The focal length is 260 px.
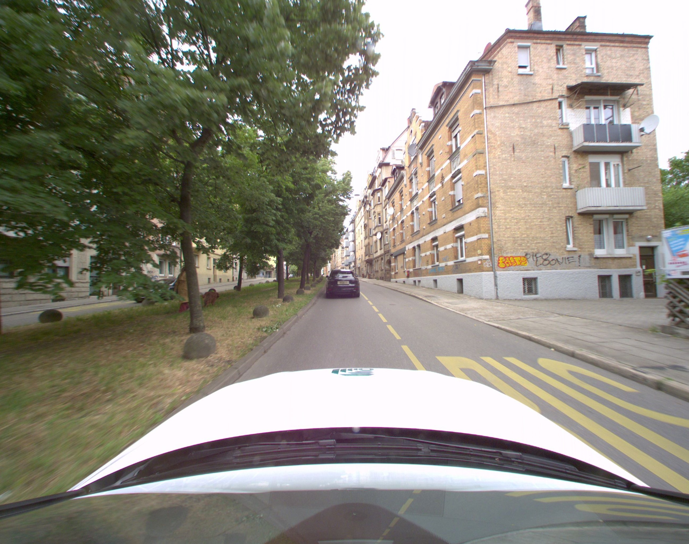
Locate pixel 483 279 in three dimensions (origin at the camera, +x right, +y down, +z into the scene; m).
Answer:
(6.71, 0.46, 12.85)

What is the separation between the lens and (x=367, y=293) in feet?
57.4

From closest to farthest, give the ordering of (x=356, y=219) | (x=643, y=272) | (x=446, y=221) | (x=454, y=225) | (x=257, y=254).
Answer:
(x=643, y=272) → (x=257, y=254) → (x=454, y=225) → (x=446, y=221) → (x=356, y=219)

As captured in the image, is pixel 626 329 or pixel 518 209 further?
pixel 518 209

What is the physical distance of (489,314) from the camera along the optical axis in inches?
345

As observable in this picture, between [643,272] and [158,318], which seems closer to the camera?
[643,272]

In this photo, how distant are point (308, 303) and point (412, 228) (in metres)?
15.6

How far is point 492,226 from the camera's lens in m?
13.1

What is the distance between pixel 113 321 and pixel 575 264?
19.3m

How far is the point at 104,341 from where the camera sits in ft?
17.7

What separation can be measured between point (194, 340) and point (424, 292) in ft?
45.4

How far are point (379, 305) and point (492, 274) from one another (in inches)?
239

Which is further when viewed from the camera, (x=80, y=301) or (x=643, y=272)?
(x=80, y=301)

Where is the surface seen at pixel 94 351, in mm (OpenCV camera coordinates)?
(-4704, 1469, 4762)

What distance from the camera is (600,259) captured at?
525 inches

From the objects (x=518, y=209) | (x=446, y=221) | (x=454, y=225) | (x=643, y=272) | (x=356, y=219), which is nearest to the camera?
(x=643, y=272)

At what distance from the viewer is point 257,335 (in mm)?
5826

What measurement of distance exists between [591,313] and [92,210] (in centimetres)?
1306

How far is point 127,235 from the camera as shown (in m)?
4.82

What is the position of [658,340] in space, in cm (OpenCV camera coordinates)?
(607, 135, 506)

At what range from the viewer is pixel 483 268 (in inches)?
509

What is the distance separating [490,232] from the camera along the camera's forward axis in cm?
1308

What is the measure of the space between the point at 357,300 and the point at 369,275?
3445 centimetres
